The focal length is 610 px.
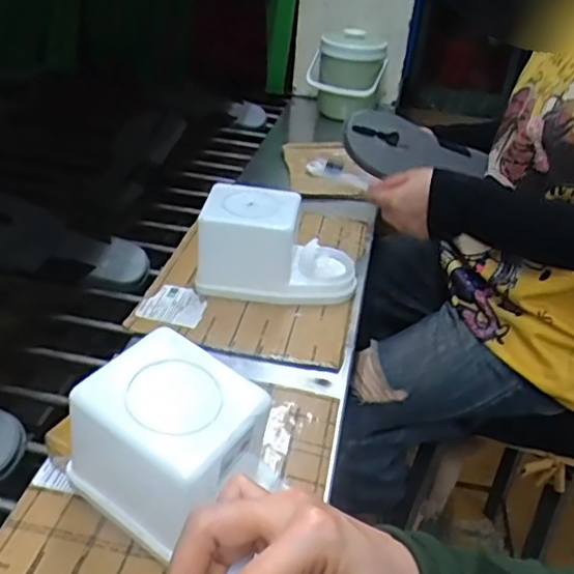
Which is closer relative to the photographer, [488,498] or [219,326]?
[219,326]

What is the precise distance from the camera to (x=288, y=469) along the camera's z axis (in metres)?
0.525

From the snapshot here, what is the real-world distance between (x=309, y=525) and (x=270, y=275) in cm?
47.5

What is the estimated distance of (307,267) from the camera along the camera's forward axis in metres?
0.758

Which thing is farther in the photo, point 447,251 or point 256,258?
point 447,251

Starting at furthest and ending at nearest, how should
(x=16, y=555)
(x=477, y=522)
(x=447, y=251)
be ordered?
(x=477, y=522), (x=447, y=251), (x=16, y=555)

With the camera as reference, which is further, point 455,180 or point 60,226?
point 60,226

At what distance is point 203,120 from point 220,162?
158mm

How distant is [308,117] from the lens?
4.631ft

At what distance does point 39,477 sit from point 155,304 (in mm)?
259

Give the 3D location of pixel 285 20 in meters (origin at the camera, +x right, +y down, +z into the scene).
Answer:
(-0.004, -0.607, 1.388)

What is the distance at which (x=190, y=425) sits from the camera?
0.403 m

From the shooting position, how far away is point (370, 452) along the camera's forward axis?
0.906 metres

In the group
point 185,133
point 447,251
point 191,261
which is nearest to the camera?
point 191,261

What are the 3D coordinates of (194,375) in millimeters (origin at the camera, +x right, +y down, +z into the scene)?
(-66, 63, 435)

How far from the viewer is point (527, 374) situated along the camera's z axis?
2.665ft

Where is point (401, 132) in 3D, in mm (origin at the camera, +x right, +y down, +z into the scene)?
(174, -236, 928)

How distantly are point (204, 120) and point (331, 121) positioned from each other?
27.7cm

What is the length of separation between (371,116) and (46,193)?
0.564 meters

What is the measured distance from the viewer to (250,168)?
1190 mm

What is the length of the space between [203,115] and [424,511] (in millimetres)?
925

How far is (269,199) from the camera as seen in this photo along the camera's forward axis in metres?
0.741

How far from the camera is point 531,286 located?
800 millimetres
